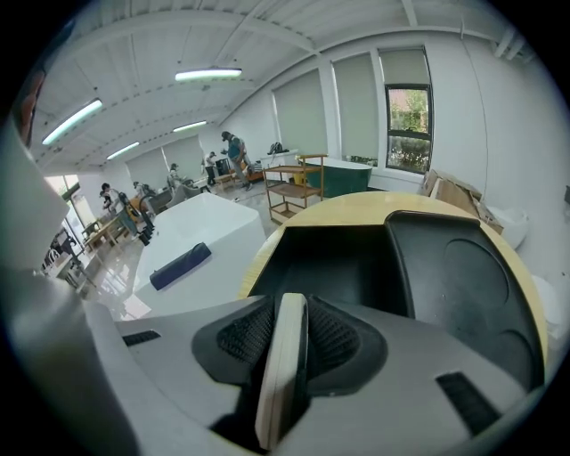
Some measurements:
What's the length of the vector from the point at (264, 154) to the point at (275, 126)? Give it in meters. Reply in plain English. The distance from the point at (264, 154) to the point at (275, 126) is 1.11 meters.
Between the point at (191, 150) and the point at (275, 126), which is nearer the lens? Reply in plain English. Looking at the point at (275, 126) and the point at (191, 150), what sits nearer the lens is the point at (275, 126).
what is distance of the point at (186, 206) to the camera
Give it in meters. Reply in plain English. The photo places the point at (186, 206) at a depth of 1.31 meters.
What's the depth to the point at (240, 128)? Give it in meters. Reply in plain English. Along the camera's viewing axis, the point at (240, 128) is 4.35 meters out.
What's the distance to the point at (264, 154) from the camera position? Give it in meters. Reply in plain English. The range from the camera to the point at (264, 154) is 4.28 meters.
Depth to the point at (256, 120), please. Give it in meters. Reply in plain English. The point at (256, 120) has a depth from the camera of 3.63 meters.
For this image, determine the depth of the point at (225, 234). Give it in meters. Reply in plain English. The camera sees the point at (225, 234) at a depth of 0.62 meters.
